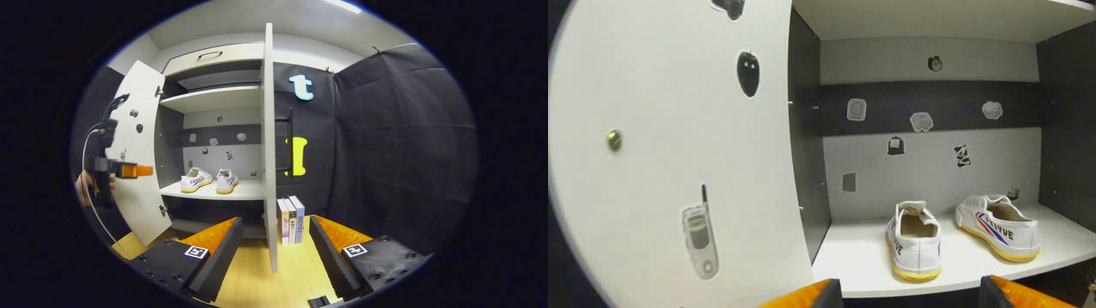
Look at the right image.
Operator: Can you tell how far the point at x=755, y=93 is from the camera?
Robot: 23.5 centimeters.
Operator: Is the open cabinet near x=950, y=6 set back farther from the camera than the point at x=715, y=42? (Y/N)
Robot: Y.
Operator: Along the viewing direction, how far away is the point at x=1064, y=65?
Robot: 35.1 centimeters.
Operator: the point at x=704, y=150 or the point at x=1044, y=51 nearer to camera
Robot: The point at x=704, y=150.
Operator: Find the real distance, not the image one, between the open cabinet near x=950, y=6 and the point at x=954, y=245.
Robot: 45.1 centimeters.
